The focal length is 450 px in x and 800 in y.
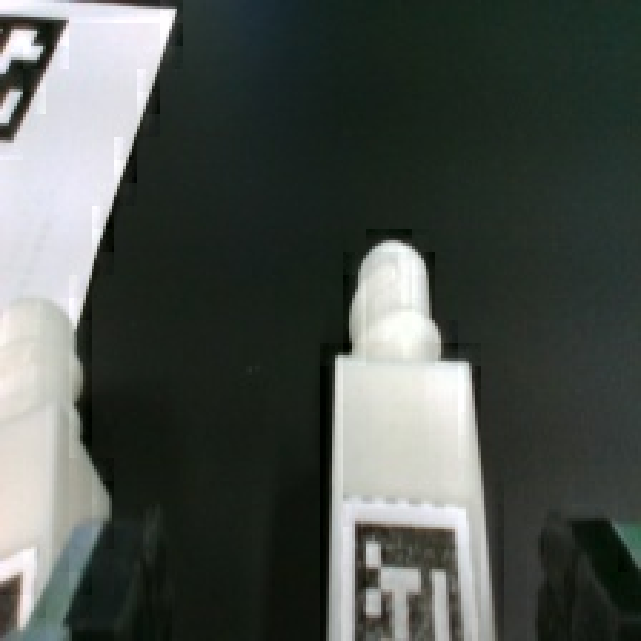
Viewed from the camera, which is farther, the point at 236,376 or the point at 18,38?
the point at 18,38

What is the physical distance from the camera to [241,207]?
0.549 feet

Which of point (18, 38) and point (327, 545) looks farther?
point (18, 38)

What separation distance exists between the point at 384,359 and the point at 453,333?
49 mm

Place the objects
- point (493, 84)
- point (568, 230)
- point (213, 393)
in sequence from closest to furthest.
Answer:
1. point (213, 393)
2. point (568, 230)
3. point (493, 84)

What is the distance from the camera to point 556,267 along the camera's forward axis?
0.505ft

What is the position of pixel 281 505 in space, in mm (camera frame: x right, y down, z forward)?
(-12, 30, 125)

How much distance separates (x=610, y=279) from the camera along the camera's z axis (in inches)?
5.96

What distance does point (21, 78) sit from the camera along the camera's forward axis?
0.650 feet

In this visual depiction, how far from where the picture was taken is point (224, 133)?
0.599 ft

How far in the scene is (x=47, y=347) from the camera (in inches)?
4.76

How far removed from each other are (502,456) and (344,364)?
55 mm

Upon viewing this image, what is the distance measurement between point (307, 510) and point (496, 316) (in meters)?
0.07

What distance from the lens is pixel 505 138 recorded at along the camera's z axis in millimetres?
178

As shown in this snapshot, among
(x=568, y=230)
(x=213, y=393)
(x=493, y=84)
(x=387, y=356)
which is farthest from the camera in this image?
(x=493, y=84)

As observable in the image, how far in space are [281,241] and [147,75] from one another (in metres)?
0.08

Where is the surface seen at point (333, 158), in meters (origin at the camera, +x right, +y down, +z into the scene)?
(0.003, -0.034, 0.176)

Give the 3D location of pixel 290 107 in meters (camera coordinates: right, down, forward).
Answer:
(-0.014, -0.049, 0.188)

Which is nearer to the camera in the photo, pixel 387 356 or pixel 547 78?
pixel 387 356

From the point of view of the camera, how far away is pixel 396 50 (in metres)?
0.20

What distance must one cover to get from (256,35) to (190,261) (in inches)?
3.15

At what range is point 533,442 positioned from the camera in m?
0.13

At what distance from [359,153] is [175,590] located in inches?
4.31
